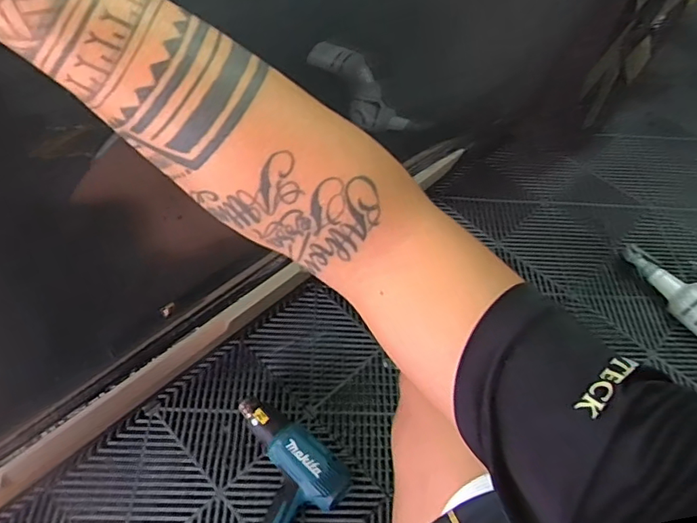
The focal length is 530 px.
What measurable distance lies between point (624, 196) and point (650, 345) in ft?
1.580

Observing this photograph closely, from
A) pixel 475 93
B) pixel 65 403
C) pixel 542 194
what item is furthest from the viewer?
pixel 475 93

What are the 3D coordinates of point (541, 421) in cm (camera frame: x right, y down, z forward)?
(7.8, 6.4, 21.1)

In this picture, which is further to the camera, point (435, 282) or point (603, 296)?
point (603, 296)

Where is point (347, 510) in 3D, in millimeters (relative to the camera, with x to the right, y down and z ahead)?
(-1, 423, 894)

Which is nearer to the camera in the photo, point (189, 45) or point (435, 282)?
point (189, 45)

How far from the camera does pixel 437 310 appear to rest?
0.232 m

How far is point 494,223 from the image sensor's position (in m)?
1.330

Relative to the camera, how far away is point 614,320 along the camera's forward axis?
116.9 centimetres

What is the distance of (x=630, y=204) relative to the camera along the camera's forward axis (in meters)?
1.399

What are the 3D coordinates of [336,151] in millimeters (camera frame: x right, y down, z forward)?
(-5, -49, 236)

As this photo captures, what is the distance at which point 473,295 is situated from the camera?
230 millimetres

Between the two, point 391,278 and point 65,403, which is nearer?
point 391,278

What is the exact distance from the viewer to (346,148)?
238 millimetres

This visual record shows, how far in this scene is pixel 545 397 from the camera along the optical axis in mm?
212

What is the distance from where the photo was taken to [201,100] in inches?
8.46

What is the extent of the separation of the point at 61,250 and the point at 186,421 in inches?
14.86

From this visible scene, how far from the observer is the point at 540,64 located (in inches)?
46.71

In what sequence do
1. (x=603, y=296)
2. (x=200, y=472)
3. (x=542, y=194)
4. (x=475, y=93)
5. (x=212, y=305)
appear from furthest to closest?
1. (x=475, y=93)
2. (x=542, y=194)
3. (x=603, y=296)
4. (x=200, y=472)
5. (x=212, y=305)

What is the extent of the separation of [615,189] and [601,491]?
4.650 ft

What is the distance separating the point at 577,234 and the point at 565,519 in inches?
47.72

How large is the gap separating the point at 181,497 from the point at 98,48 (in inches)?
34.34

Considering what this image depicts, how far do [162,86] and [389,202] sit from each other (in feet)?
0.354
